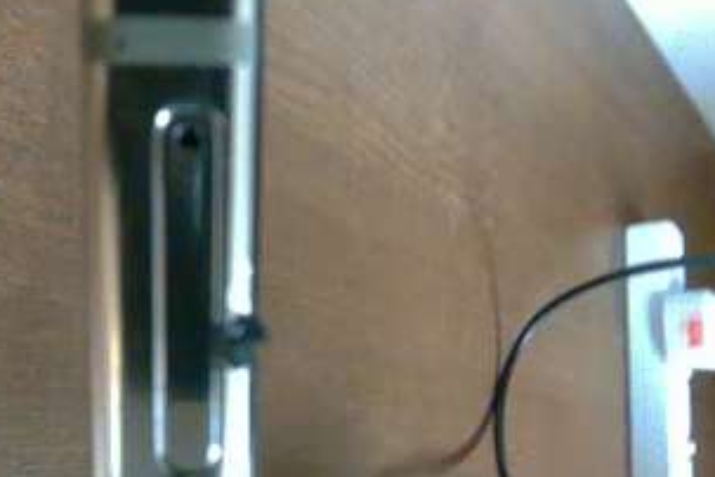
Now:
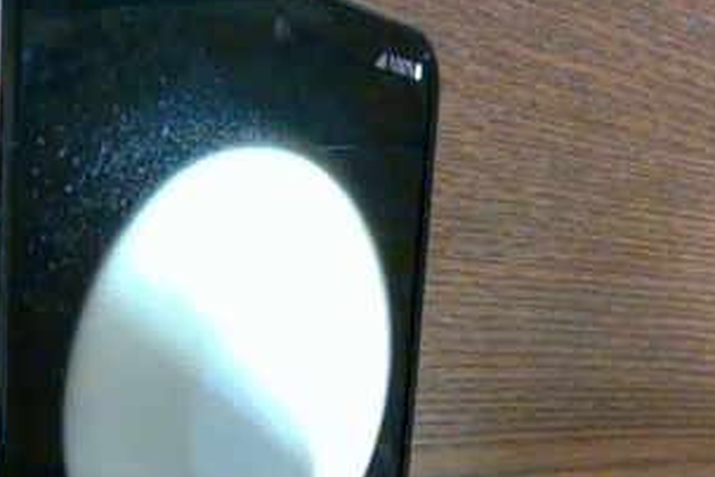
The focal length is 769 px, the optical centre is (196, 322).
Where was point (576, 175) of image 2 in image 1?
hidden
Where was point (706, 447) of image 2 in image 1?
out of view
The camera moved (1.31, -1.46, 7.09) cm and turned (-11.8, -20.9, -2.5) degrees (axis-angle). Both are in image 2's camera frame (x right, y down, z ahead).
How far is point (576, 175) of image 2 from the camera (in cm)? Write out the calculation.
Match in image 1: hidden, so can't triangulate
Depth ≈ 13.5 cm
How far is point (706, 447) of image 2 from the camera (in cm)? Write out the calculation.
Match in image 1: out of view, so can't triangulate
Depth ≈ 16.2 cm
